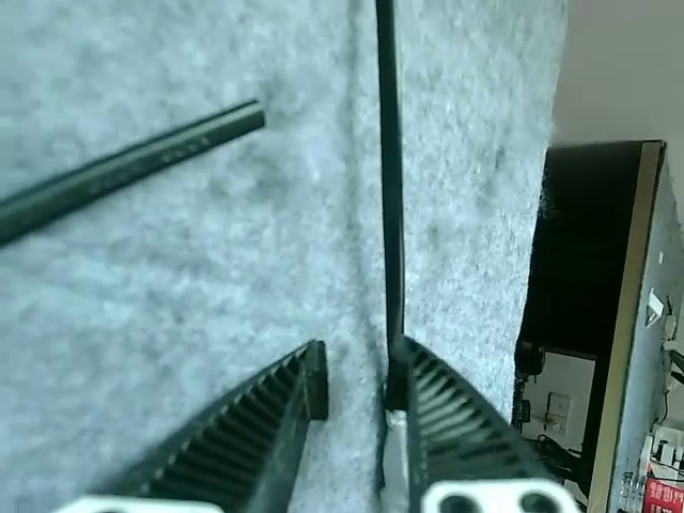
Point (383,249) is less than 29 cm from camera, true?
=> yes
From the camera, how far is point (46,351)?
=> 8.2 cm
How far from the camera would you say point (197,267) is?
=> 10.4 cm
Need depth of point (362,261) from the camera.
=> 15.2 cm
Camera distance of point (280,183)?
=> 11.9 cm
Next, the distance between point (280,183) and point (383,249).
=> 5.1 cm
